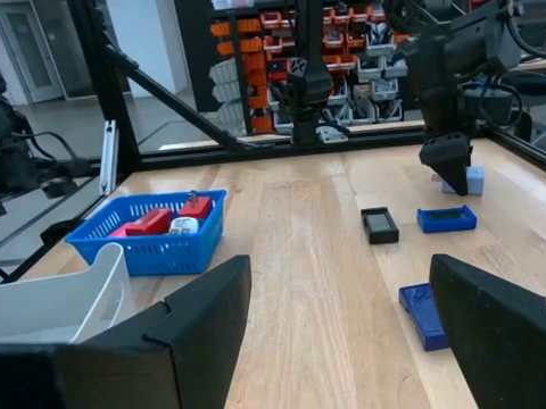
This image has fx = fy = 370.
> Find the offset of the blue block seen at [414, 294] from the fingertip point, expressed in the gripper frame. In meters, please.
Right 0.083 m, down 0.127 m, forward 0.171 m.
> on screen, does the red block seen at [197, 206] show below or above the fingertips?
Above.
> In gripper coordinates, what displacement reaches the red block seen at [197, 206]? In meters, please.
Left 0.137 m, down 0.097 m, forward 0.305 m.
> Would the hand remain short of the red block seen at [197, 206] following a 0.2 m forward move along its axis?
Yep.
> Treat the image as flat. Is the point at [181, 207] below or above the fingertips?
Above.
